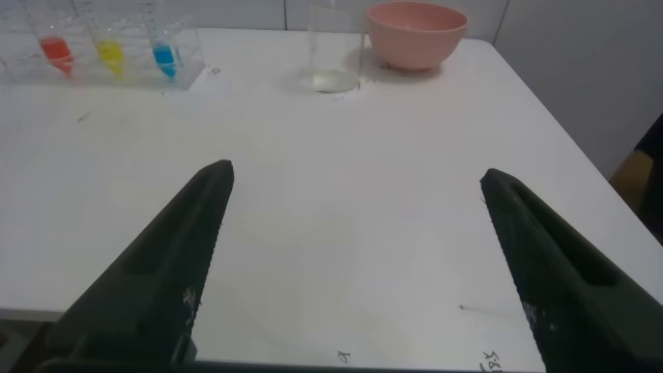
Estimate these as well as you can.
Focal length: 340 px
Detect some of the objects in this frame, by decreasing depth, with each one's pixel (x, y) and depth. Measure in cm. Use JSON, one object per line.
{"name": "pink bowl", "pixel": [414, 36], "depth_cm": 44.3}
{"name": "clear plastic centrifuge tube", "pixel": [164, 55], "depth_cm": 43.3}
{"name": "clear glass cup", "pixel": [336, 35], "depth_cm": 41.3}

